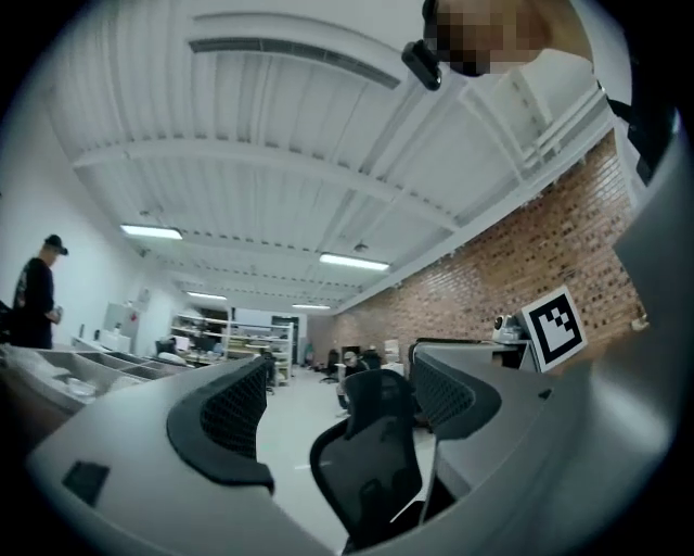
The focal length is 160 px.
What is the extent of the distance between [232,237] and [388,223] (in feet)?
8.36

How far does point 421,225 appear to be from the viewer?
7.846 feet

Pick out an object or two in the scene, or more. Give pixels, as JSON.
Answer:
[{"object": "black mesh office chair", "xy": [369, 457]}]

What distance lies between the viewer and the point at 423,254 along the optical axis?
2805 mm

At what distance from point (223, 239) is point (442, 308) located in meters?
3.75

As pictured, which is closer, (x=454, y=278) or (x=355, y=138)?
(x=355, y=138)

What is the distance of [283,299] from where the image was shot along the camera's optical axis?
15.444ft

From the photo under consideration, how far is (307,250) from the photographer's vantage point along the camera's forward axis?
2.94 meters

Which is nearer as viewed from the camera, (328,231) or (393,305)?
(328,231)

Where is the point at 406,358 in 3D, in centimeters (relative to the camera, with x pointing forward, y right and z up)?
(274.9, 119.1, -157.4)

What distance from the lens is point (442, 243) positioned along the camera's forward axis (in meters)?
2.42

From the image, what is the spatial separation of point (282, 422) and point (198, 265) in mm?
3725

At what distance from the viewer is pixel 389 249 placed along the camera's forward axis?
9.854 feet

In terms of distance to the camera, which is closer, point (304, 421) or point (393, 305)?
point (304, 421)

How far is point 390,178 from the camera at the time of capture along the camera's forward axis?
1.67 meters

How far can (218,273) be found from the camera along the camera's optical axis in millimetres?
3432

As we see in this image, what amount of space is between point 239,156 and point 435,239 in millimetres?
2940

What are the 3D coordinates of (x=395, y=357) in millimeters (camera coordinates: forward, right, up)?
(2802, 993, -1561)
